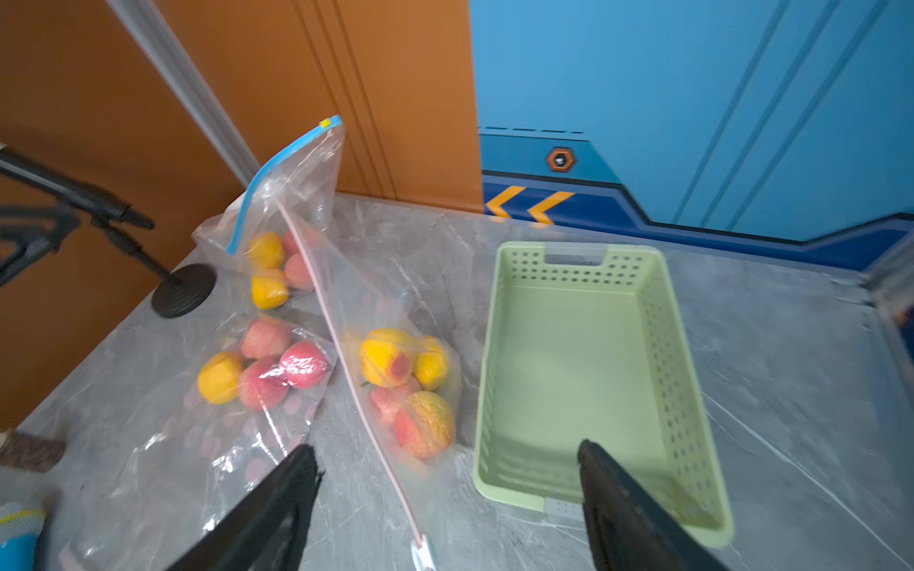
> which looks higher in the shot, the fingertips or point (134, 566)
the fingertips
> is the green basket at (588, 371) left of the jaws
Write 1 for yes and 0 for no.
0
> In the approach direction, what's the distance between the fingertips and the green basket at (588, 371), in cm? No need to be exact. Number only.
26
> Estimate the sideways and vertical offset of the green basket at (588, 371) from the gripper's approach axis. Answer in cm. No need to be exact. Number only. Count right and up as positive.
[18, -20]
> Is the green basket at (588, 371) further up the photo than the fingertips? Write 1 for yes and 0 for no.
1
